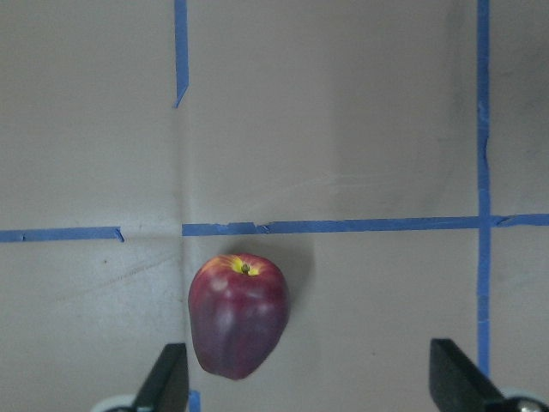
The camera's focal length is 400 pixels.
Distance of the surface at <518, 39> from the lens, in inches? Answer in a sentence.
It's about 12.5 inches away.
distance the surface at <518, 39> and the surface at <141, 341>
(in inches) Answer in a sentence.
They're about 15.5 inches apart.
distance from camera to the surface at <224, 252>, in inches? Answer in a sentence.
It's about 13.0 inches away.
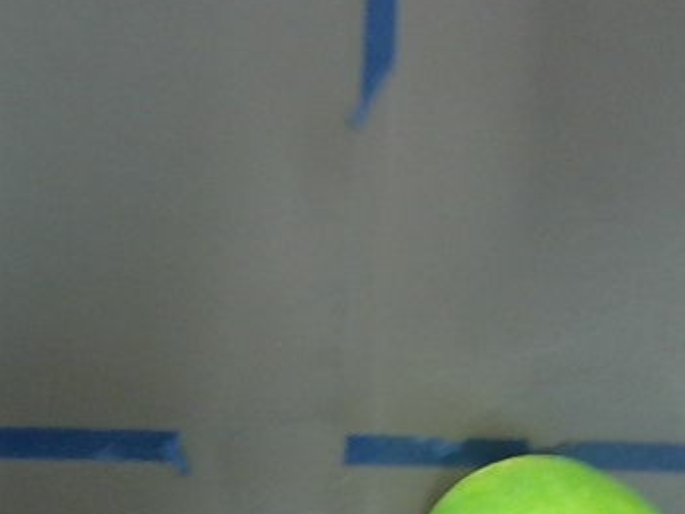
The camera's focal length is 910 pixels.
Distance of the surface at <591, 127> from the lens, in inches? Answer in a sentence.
It's about 11.3 inches away.
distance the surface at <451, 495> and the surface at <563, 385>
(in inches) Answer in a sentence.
They're about 2.1 inches apart.
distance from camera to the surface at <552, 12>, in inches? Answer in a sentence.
It's about 11.1 inches away.
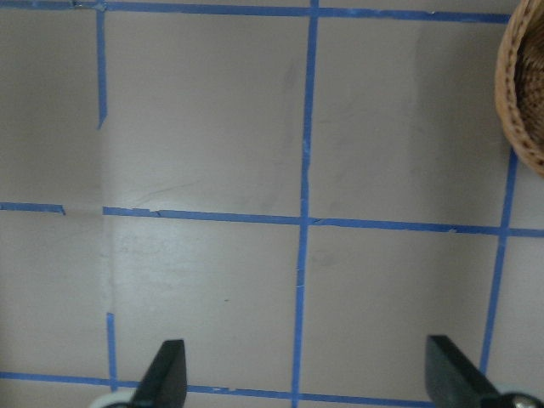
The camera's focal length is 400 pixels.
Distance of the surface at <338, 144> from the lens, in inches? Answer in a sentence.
It's about 18.0 inches away.
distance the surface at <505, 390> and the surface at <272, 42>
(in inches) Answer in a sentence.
They're about 20.4 inches apart.
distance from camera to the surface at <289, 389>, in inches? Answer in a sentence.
It's about 20.5 inches away.
